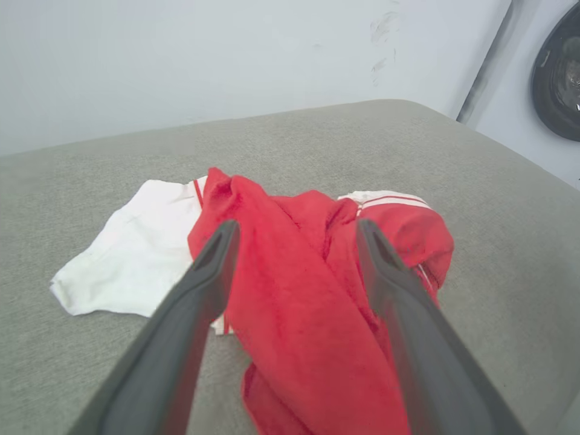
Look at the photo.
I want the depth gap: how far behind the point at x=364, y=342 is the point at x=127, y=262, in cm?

6.9 cm

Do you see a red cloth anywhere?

yep

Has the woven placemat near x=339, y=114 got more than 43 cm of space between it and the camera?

woven placemat not found

